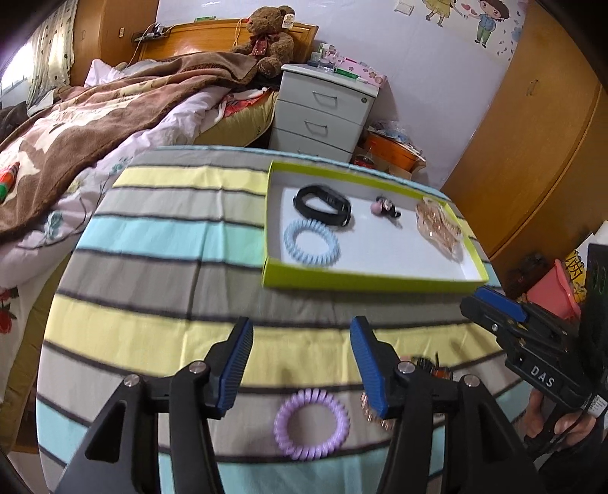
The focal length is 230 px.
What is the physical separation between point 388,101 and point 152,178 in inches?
51.71

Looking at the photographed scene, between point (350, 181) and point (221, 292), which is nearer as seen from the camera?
point (221, 292)

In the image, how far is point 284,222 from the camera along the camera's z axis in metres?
0.241

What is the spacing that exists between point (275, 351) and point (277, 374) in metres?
0.018

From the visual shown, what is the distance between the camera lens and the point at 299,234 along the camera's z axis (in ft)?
0.770

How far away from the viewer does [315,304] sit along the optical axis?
194 millimetres

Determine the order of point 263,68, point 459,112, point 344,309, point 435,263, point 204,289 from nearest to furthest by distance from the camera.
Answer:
point 204,289
point 344,309
point 435,263
point 263,68
point 459,112

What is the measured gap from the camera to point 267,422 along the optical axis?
13.0cm

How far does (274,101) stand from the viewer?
33.51 inches

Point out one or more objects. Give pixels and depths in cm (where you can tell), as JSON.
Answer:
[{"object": "wooden wardrobe", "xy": [532, 144]}, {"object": "light blue coil hair tie", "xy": [312, 243]}, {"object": "orange box", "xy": [393, 152], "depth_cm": 105.0}, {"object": "brown blanket", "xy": [95, 125]}, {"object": "green-rimmed box", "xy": [365, 283], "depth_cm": 19.6}, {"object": "black band", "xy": [323, 205]}]

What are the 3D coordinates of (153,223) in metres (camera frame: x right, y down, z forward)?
(-0.150, -0.039, 0.203)

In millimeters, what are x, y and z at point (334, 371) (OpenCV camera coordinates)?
(26, 83, 163)

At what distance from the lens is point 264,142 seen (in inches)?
40.50

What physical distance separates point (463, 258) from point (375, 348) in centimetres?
27.9

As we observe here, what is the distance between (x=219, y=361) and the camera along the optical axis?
8.3cm

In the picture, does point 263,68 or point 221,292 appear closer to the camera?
point 221,292

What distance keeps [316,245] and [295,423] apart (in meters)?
0.162

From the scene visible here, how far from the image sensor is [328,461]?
118mm
